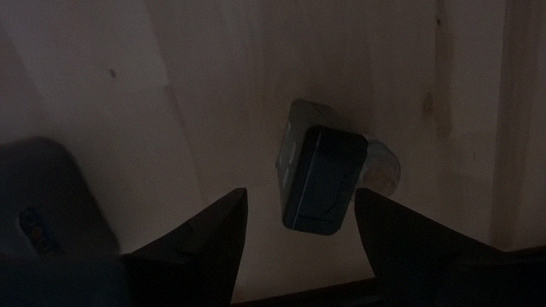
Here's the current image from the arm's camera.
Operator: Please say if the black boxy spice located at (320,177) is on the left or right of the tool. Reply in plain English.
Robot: Horizontally, the black boxy spice located at (320,177) is offset from the gripper to the right.
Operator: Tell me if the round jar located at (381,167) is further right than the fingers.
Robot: Yes
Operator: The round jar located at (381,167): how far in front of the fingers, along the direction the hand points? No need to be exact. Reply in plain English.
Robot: For the fingertips to be even with the round jar located at (381,167), the arm must advance 0.05 metres.
